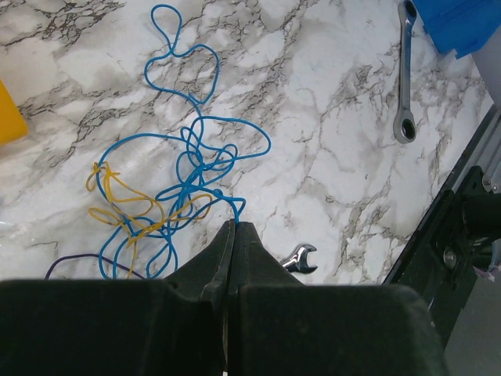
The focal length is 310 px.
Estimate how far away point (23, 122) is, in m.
0.173
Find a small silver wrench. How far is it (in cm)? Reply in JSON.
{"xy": [296, 262], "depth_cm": 29.3}
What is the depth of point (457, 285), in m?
0.430
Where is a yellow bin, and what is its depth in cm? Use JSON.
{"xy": [12, 125], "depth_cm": 16.9}
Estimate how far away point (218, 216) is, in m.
0.263
